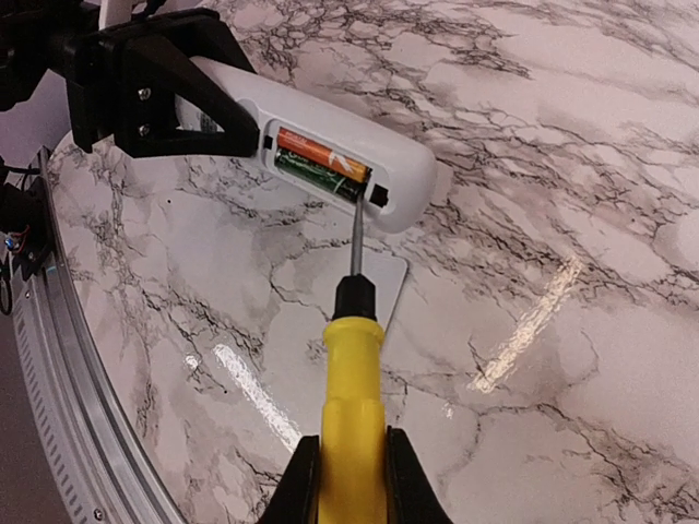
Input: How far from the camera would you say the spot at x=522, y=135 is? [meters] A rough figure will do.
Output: Depth: 0.21 m.
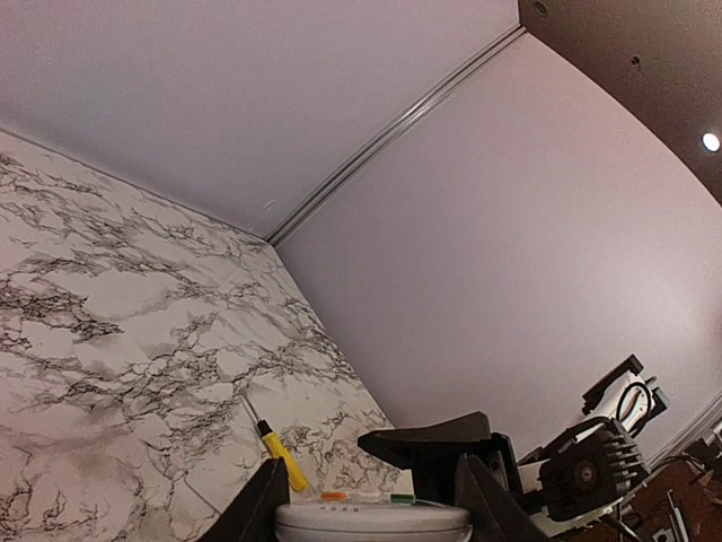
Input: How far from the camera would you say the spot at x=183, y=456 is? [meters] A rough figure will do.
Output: Depth: 0.32 m.
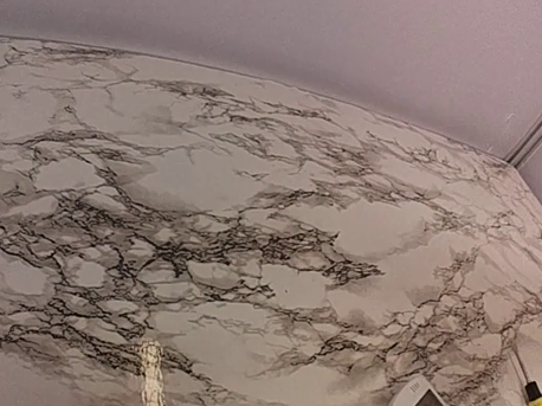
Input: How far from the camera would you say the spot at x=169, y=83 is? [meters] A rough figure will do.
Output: Depth: 0.45 m.
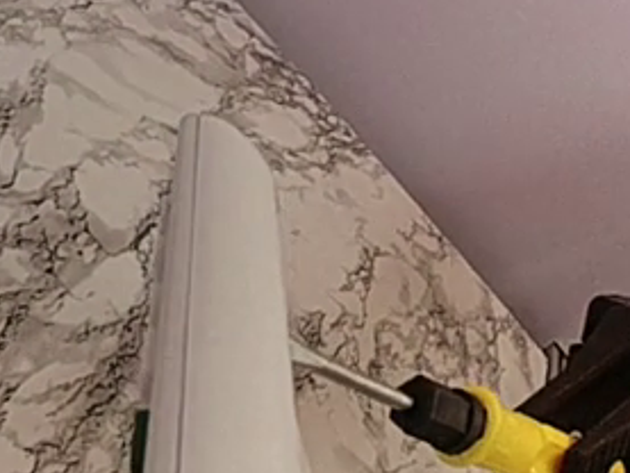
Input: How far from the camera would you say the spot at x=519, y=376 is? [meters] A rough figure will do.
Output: Depth: 0.66 m.
